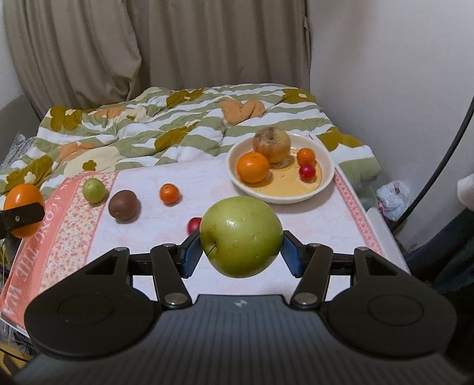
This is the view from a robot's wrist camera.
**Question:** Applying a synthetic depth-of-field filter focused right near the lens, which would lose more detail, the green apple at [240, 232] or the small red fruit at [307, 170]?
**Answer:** the small red fruit

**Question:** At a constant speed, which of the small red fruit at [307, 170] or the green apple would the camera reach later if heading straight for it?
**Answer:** the small red fruit

